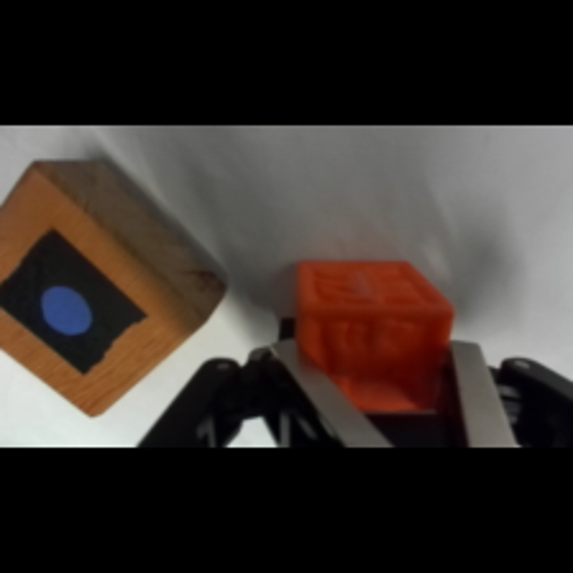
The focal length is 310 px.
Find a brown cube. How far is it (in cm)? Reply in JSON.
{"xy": [95, 290], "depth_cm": 12.4}
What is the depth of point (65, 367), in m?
0.140
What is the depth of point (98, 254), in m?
0.119
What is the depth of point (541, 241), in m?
0.138
